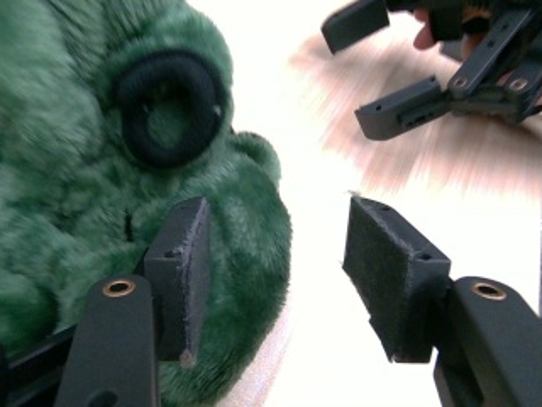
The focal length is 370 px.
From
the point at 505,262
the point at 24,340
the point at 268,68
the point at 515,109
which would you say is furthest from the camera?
the point at 268,68

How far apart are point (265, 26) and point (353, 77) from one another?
7.5 cm

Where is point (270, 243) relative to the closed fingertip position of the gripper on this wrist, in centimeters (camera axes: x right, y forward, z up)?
(-0.3, 1.2, -0.6)

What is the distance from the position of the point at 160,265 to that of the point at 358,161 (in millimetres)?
167

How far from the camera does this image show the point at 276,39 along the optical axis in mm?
265

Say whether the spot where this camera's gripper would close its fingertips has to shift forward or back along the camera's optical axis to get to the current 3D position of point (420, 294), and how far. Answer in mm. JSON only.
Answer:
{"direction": "back", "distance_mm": 39}

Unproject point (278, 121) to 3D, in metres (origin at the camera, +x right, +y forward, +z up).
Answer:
(0.004, 0.218, 0.048)

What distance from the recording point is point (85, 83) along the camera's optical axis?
11.6 centimetres

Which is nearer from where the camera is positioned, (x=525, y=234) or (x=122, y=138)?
(x=122, y=138)

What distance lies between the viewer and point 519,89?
0.169 m

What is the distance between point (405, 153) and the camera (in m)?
0.232

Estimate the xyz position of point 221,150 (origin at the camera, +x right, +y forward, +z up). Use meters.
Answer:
(-0.019, 0.136, 0.020)

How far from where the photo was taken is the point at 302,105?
231 millimetres

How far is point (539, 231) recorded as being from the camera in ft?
0.732

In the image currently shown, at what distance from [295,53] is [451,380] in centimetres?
23.8

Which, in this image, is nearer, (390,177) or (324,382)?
(324,382)

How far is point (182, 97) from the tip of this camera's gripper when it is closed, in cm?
5.7

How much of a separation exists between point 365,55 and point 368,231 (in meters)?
0.230

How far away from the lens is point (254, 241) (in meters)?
0.123

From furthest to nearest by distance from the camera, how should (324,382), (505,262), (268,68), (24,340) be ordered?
(268,68), (505,262), (324,382), (24,340)

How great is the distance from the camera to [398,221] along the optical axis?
8.9 cm

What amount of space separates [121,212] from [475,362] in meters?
0.108

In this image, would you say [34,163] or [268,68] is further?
[268,68]

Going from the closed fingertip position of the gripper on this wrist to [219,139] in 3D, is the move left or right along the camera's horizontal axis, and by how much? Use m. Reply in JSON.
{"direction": "left", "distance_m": 0.021}

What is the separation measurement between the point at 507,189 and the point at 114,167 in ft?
0.761

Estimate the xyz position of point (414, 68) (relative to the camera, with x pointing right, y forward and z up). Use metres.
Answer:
(0.110, 0.290, 0.104)

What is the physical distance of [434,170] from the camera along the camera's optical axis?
230 mm
